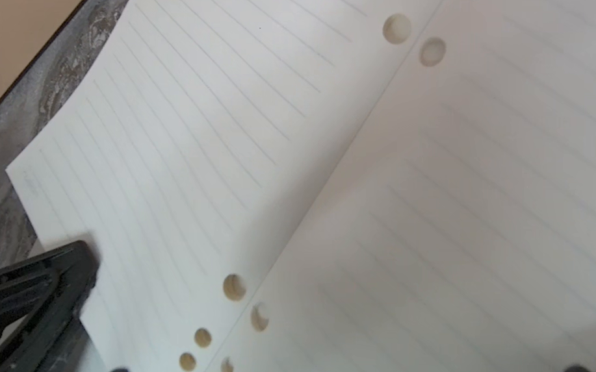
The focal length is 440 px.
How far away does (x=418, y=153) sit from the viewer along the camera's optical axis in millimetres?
122

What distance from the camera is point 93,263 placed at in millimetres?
189

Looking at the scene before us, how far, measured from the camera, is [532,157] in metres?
0.104

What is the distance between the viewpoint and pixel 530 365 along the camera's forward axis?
0.106 metres

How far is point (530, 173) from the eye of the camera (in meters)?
0.105

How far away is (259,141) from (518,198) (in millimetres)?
82

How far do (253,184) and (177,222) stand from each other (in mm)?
38

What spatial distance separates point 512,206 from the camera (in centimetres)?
10.8

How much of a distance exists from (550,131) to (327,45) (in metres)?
0.069

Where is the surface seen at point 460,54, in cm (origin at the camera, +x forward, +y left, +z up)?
(11.5, -4.6, 3.5)

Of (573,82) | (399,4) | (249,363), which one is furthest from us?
(249,363)

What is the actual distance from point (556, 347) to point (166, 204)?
0.445ft

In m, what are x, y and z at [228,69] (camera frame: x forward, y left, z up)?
(0.161, 0.024, 0.040)

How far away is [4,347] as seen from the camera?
174 millimetres

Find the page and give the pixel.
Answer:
(595,113)

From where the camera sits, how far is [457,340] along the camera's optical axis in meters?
0.116

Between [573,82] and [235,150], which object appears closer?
[573,82]

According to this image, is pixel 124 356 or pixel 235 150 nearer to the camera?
pixel 235 150
